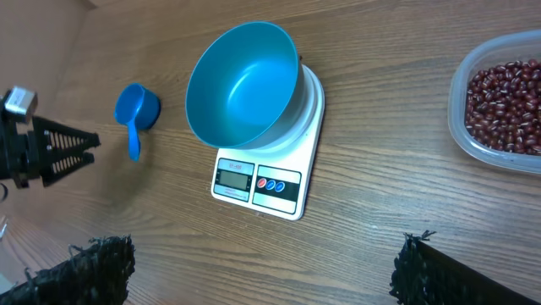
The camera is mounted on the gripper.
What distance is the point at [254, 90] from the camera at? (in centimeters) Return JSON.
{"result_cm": 39.7}

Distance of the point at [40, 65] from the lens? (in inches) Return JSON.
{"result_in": 31.8}

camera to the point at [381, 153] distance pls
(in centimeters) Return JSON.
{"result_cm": 33.0}

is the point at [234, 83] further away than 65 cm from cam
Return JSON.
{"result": false}

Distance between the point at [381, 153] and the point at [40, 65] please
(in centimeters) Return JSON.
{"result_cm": 97.8}

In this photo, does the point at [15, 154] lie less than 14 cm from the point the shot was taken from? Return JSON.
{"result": false}

